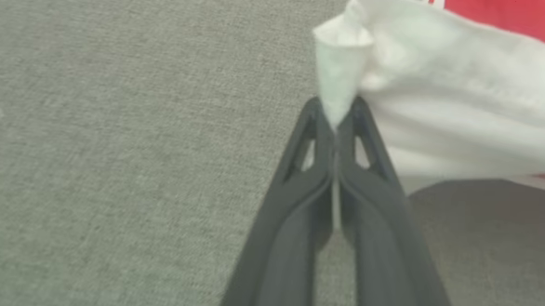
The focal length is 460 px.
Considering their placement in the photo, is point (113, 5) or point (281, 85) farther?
point (113, 5)

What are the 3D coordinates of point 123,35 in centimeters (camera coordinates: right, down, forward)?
(-7.6, -6.1, 24.5)

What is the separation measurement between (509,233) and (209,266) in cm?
11.9

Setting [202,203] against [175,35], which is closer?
[202,203]

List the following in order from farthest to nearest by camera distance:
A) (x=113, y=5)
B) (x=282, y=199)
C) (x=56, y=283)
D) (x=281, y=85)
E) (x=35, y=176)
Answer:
1. (x=113, y=5)
2. (x=281, y=85)
3. (x=35, y=176)
4. (x=56, y=283)
5. (x=282, y=199)

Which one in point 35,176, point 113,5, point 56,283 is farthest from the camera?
point 113,5

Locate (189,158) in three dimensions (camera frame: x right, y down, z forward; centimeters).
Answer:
(-3.3, 0.1, 20.0)

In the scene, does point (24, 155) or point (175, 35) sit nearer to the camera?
point (24, 155)

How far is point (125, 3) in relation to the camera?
264 millimetres

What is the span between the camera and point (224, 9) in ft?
0.868

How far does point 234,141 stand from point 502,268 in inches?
4.78

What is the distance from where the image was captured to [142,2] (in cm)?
26.4

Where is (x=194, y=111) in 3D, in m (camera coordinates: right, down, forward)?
(-0.034, -0.020, 0.215)

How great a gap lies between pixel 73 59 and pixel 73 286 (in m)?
0.113

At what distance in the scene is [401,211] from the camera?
73mm

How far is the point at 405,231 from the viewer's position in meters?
0.070

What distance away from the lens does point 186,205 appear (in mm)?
187

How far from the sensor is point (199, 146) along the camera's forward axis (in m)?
0.204

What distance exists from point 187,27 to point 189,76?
3.9cm

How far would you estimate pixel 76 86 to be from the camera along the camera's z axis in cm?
22.3

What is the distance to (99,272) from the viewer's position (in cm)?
17.3

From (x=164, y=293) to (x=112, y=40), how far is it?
0.134m
